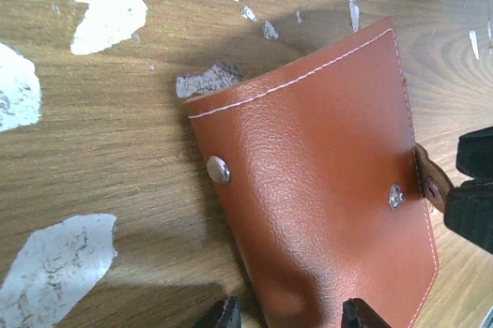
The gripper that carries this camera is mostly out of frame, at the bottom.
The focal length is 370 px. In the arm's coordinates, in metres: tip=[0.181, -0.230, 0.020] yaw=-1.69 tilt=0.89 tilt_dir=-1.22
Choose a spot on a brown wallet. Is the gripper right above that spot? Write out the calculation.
Brown wallet: pixel (308, 142)
Where the gripper would land: (283, 320)
Error right in the picture: about 0.001 m
Error up in the picture: about 0.047 m
Picture right, in the arm's axes = (cos(yaw), sin(yaw)) = (cos(-1.69), sin(-1.69)) = (-0.119, -0.993)
Picture up, in the arm's axes = (-sin(yaw), cos(yaw)) = (0.993, -0.119)
Move = error right * picture right + error up * picture up = 0.001 * (-0.119, -0.993) + 0.047 * (0.993, -0.119) = (0.047, -0.007) m
Target = tip + move = (0.181, -0.230) + (0.047, -0.007) = (0.228, -0.237) m
Length of the move = sqrt(0.047^2 + (-0.007)^2) = 0.048 m
Lined up (within 0.02 m)? 0.048 >= 0.02, so no
